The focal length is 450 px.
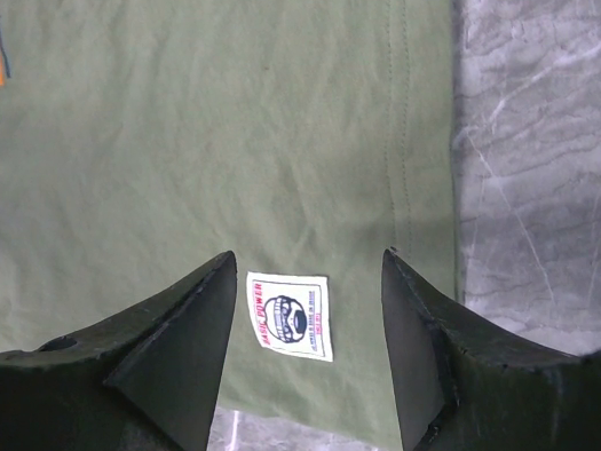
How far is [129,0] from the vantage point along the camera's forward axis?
0.680 ft

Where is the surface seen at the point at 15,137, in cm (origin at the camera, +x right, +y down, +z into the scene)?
(-16.7, -5.2, 26.8)

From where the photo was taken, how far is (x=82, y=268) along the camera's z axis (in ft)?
0.887

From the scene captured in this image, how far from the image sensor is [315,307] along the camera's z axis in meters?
0.202

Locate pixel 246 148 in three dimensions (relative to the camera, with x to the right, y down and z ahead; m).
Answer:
(-0.024, -0.034, 0.199)

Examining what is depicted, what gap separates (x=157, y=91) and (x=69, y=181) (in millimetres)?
85

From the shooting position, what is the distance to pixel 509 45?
14.3cm

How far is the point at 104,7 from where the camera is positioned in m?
0.215

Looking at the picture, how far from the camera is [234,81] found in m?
0.193

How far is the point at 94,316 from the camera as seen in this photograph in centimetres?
27.7

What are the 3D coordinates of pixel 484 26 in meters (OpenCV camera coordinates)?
(0.062, -0.067, 0.145)

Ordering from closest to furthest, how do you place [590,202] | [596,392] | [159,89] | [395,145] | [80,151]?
[596,392] < [590,202] < [395,145] < [159,89] < [80,151]

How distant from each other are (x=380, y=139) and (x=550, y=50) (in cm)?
6.4

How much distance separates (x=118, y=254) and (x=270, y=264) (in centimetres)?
9.8

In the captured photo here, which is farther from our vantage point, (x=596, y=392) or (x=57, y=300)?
(x=57, y=300)

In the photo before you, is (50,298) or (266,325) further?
(50,298)

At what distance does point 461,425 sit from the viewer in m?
0.062

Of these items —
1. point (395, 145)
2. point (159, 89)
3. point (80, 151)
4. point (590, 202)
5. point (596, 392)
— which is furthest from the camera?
point (80, 151)

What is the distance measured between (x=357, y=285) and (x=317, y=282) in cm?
1.8

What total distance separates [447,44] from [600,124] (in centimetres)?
5.6

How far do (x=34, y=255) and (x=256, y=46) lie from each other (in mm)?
204

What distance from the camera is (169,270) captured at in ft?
0.784

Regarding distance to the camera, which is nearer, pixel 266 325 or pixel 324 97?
pixel 324 97
